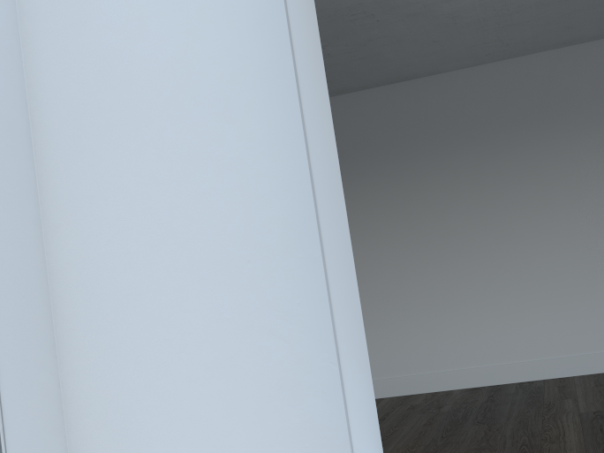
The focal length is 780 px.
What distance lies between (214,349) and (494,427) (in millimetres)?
3684

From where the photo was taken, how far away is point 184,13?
283 cm

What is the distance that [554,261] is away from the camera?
25.0ft

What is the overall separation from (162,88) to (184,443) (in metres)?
1.26

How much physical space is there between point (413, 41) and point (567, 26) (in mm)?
1466

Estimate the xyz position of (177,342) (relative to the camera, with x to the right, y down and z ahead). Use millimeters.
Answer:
(-438, 406, 2796)

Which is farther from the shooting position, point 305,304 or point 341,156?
point 341,156

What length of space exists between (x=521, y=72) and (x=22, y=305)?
6184mm

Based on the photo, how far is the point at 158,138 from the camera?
9.33 ft

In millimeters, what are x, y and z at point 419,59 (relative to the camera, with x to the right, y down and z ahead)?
(1116, -1592, 7385)

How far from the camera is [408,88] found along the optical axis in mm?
8134

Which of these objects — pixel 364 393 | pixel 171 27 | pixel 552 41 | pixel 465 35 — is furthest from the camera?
pixel 552 41

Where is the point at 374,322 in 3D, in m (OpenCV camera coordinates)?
(0.76, 1.00, 8.17)

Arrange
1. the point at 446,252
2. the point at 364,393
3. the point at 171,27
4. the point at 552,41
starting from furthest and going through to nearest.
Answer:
the point at 446,252 → the point at 552,41 → the point at 171,27 → the point at 364,393

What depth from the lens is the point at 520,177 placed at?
25.4 feet

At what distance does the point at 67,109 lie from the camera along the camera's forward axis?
9.72 ft

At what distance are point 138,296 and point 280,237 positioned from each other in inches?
22.7

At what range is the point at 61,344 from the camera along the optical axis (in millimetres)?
2939

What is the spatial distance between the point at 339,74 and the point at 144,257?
504 cm

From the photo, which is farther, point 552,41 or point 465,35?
point 552,41

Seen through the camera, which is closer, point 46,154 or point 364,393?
point 364,393

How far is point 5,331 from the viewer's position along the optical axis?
2.70 m

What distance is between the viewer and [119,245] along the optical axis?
9.44ft
